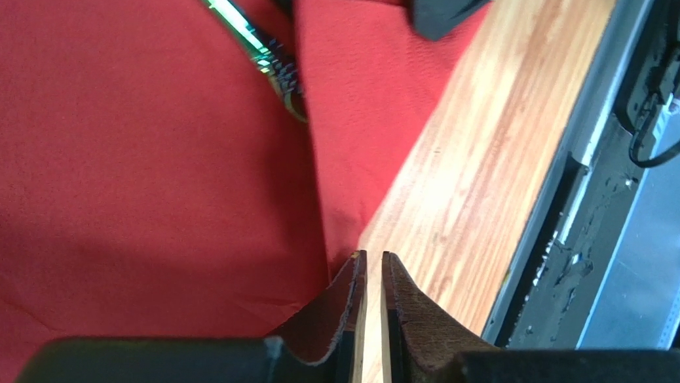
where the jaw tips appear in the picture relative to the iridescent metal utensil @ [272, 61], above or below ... Below
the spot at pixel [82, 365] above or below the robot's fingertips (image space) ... Below
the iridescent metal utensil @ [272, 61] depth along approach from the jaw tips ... 33mm
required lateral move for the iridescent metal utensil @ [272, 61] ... Left
